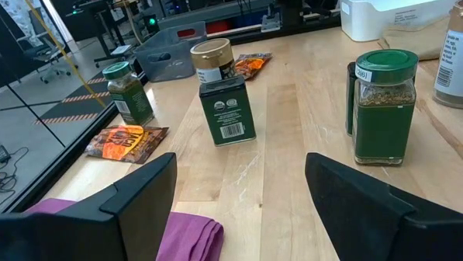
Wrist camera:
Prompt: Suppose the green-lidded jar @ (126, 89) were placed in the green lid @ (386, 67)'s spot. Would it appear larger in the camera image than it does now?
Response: yes

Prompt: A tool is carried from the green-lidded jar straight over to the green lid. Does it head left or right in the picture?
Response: right

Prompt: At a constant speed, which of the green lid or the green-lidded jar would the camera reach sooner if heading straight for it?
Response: the green lid

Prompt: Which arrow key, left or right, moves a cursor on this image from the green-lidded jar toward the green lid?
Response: right

